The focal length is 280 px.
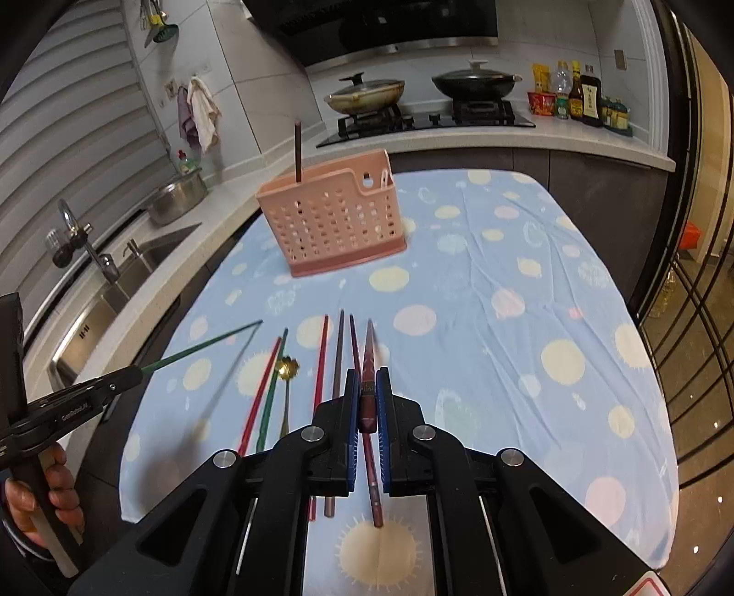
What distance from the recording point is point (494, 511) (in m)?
0.052

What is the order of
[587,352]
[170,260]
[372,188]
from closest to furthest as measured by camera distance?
[587,352]
[372,188]
[170,260]

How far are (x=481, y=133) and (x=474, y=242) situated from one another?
49.3cm

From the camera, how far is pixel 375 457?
0.724 feet

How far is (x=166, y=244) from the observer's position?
2.223ft

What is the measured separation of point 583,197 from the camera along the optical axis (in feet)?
2.182

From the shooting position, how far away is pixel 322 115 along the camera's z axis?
3.947 ft

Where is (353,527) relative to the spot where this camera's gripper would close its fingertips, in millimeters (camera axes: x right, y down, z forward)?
(-13, 139, 49)

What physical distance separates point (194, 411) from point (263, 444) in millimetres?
122

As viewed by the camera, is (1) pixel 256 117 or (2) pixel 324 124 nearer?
(1) pixel 256 117

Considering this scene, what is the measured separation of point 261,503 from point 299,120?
4.440 ft

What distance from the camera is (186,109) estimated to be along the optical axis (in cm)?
67.8

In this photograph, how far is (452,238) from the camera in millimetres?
412

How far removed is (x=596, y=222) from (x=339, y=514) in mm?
1055

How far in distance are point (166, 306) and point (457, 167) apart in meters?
0.831

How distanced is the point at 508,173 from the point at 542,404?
1.699 feet

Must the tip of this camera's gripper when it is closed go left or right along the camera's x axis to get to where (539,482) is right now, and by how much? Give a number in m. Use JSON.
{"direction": "right", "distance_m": 0.040}

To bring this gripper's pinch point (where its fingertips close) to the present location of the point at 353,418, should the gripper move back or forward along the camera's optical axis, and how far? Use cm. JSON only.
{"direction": "back", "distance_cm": 4.5}

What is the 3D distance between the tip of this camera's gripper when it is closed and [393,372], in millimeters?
154

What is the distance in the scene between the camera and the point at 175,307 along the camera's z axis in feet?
1.519

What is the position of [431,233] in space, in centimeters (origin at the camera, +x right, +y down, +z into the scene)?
(10.0, -11.9, 43.6)

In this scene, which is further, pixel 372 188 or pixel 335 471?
pixel 372 188

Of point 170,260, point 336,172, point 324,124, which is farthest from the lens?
point 324,124

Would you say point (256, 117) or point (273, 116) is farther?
point (273, 116)

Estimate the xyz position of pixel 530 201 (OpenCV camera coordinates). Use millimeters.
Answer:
(306, -201, 449)

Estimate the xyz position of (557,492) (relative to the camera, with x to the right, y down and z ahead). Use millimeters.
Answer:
(44, 43, 45)

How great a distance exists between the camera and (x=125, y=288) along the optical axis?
672mm
